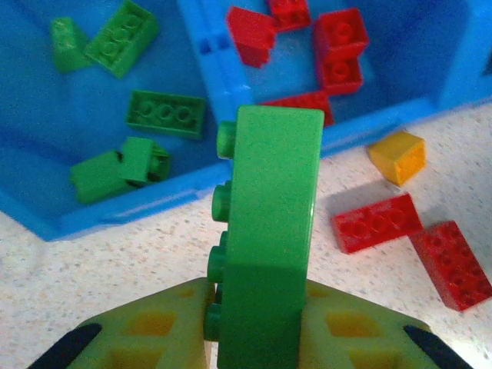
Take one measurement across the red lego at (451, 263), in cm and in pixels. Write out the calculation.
Real size ≈ 6.3 cm
Edge pixels: (432, 228), (473, 305)
Size in the image = √((473 − 432)² + (305 − 228)²) = 87 px
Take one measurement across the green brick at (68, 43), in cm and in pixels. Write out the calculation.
Real size ≈ 3.0 cm
Edge pixels: (53, 46), (86, 40)
Size in the image = √((86 − 53)² + (46 − 40)²) = 34 px
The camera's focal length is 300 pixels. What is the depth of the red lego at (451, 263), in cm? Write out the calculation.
Depth = focal length × real size ÷ size in the image = 300 × 6.3 ÷ 87 = 21.7 cm
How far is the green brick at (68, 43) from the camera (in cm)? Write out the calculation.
Depth = focal length × real size ÷ size in the image = 300 × 3.0 ÷ 34 = 26.5 cm
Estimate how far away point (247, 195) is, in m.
0.071
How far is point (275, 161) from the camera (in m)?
0.070
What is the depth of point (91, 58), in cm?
26.0
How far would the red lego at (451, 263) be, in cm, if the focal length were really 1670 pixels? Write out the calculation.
Depth = focal length × real size ÷ size in the image = 1670 × 6.3 ÷ 87 = 120.9 cm
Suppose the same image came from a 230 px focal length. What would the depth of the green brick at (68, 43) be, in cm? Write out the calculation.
Depth = focal length × real size ÷ size in the image = 230 × 3.0 ÷ 34 = 20.3 cm
